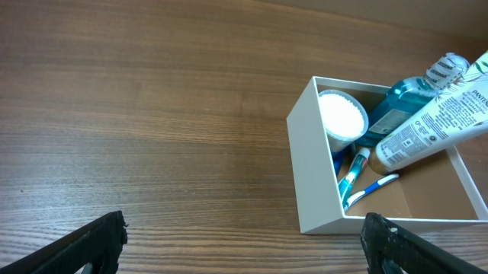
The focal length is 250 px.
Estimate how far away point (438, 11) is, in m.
0.610
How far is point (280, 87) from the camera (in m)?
0.447
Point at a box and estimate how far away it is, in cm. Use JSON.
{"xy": [431, 202], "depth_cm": 34.2}
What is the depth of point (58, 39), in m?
0.401
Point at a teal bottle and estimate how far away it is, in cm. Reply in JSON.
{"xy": [409, 95], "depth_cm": 31.0}
